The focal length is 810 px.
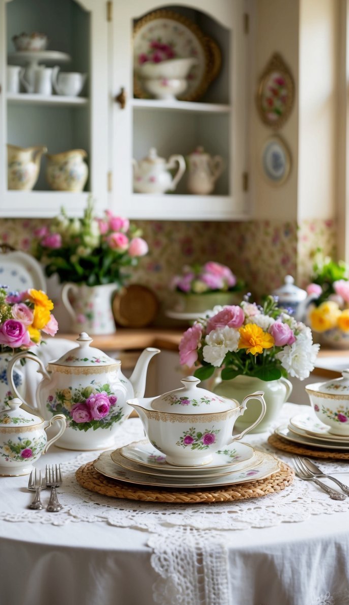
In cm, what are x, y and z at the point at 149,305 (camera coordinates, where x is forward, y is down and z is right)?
(354, 1, -11)

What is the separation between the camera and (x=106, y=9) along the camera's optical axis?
304 cm

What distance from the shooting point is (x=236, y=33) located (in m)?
3.33

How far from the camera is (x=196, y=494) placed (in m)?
1.26

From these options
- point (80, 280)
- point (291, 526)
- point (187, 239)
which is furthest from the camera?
point (187, 239)

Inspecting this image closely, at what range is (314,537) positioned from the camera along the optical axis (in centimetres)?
112

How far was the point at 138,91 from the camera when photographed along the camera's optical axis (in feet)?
10.7

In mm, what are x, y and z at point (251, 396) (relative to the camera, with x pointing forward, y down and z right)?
(1409, 163, 135)

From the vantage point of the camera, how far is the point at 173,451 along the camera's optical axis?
1314 mm

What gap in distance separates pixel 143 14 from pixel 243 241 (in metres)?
1.05

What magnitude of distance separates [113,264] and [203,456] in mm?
1887

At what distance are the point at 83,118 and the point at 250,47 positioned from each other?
801 millimetres

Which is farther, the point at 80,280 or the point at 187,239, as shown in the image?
the point at 187,239

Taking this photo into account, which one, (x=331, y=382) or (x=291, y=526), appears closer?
(x=291, y=526)

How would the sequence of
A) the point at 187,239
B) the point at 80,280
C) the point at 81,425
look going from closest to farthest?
the point at 81,425
the point at 80,280
the point at 187,239

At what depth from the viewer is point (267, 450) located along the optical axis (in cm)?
156

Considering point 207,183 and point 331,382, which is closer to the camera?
point 331,382

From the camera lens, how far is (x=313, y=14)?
10.3 feet

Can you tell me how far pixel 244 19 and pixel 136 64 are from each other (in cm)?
50

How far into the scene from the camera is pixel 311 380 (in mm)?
2763

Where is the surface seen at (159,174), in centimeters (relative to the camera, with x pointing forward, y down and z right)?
(327, -52, -6)

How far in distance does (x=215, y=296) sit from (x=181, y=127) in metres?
0.73

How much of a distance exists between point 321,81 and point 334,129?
20cm
